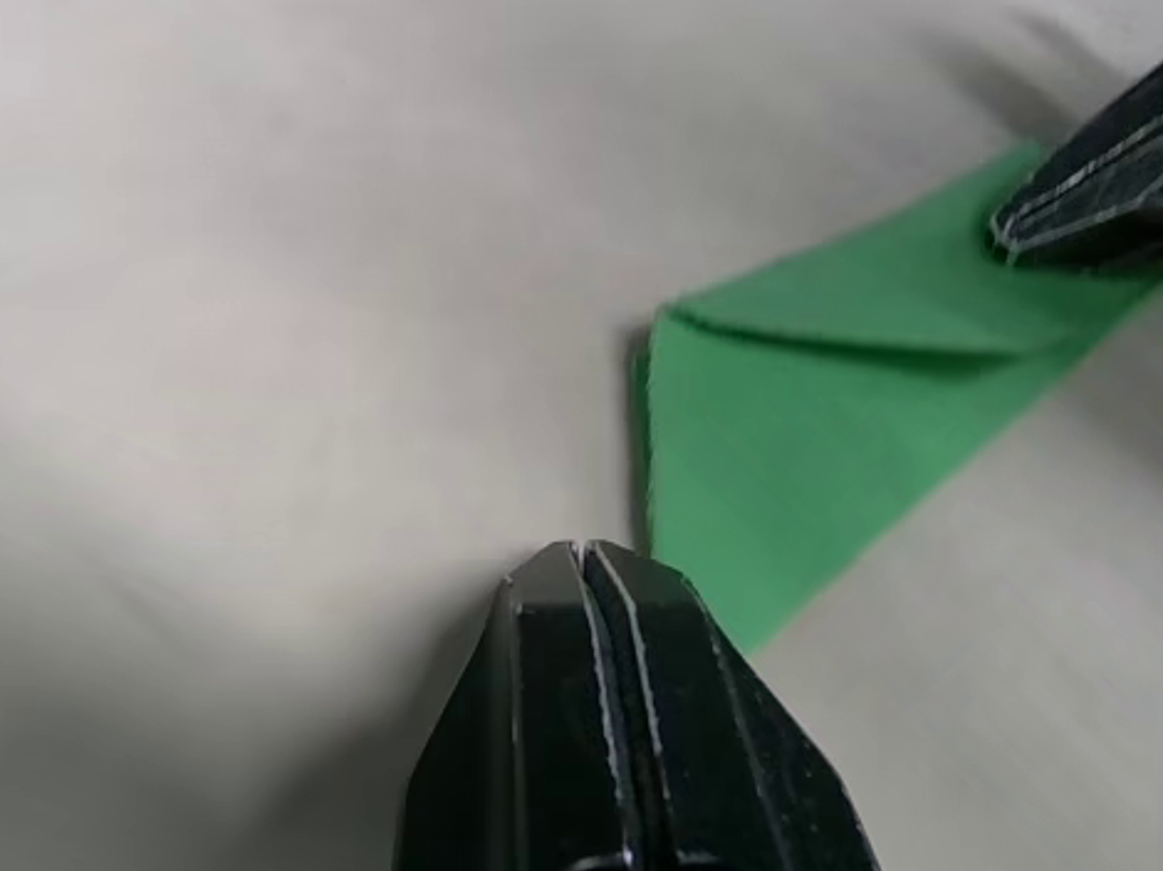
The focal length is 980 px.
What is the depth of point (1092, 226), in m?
0.149
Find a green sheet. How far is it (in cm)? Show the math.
Position in the image: (820, 384)
Opposite edges: (777, 266), (955, 468)
Apparent span = sqrt((955 - 777)^2 + (468 - 266)^2) = 269 px
Actual span: about 3.5 cm
Depth = focal length * actual span / apparent span = 980 * 3.5 / 269 = 12.8 cm
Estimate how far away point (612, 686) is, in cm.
6.9
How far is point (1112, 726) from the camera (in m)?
0.104
